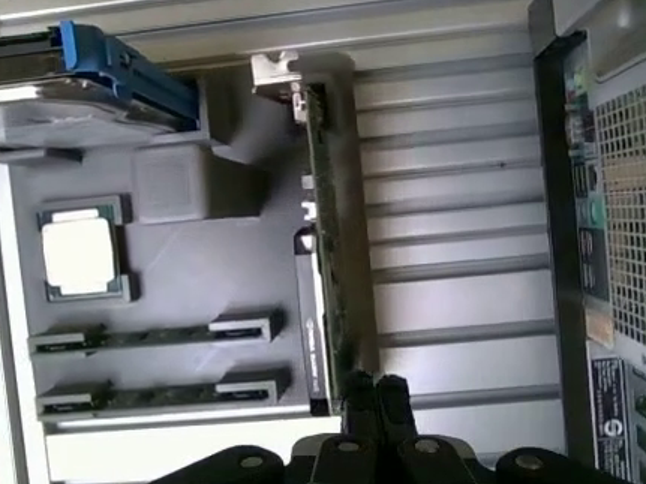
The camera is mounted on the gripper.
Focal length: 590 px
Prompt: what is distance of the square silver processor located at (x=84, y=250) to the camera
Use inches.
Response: Approximately 13.6 inches.

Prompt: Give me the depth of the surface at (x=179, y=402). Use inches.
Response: Approximately 13.6 inches.

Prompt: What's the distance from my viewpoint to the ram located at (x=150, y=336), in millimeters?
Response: Approximately 354 millimeters.

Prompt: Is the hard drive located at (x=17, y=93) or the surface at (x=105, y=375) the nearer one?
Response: The hard drive located at (x=17, y=93).

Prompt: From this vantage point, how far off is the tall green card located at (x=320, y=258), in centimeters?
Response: Approximately 27.2 centimeters.

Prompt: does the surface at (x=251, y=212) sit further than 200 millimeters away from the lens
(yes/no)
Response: Yes.

